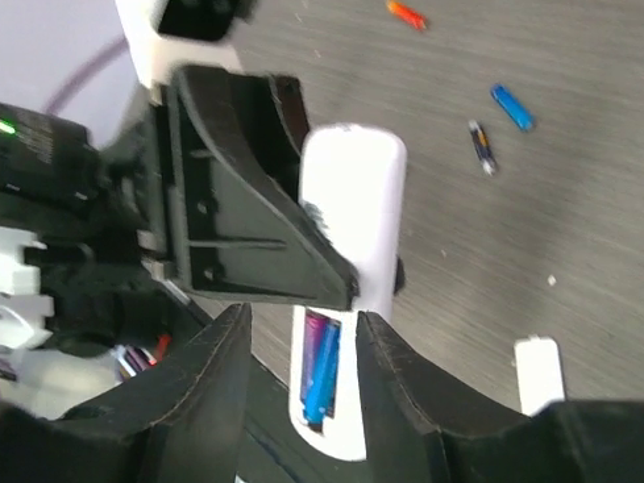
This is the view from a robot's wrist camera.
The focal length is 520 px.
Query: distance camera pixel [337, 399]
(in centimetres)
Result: 21.2 centimetres
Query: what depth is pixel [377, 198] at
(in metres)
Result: 0.191 metres
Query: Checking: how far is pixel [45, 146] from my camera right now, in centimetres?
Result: 25.5 centimetres
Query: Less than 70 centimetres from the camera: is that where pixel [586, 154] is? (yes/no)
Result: yes
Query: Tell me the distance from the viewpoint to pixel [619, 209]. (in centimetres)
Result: 33.0 centimetres
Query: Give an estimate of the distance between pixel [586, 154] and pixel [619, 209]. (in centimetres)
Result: 4.3 centimetres
